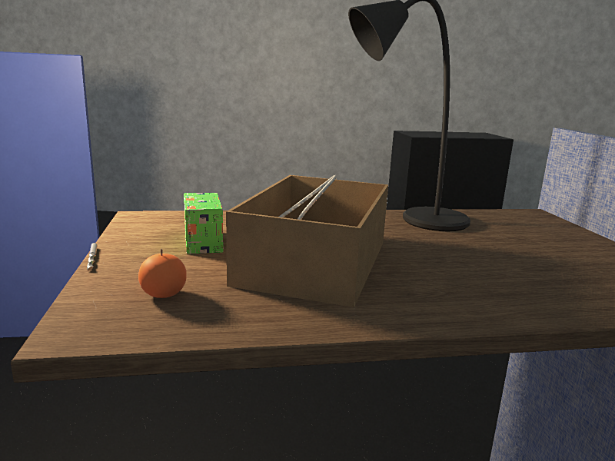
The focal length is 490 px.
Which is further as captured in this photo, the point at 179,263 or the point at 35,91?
the point at 35,91

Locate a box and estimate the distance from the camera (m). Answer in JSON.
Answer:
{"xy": [203, 223], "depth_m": 0.874}

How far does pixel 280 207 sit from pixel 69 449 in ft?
4.274

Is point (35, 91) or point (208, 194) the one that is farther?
point (35, 91)

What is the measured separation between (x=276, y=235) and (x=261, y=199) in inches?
5.95

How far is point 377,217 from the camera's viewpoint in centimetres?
84.0

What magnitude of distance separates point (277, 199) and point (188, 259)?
0.199m

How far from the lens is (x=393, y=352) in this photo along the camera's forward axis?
63.2 centimetres

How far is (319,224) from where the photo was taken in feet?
2.262

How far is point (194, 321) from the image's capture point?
0.652 meters

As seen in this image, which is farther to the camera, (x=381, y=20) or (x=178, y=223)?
(x=178, y=223)

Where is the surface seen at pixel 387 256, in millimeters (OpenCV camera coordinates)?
(149, 48, 918)

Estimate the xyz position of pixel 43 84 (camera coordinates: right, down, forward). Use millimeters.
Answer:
(-1077, -594, 2010)

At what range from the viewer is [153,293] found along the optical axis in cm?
69.0

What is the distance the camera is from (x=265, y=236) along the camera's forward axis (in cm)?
71.8

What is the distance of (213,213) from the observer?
2.865 feet

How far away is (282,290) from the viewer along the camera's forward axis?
28.97 inches

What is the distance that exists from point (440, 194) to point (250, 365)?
0.683 meters
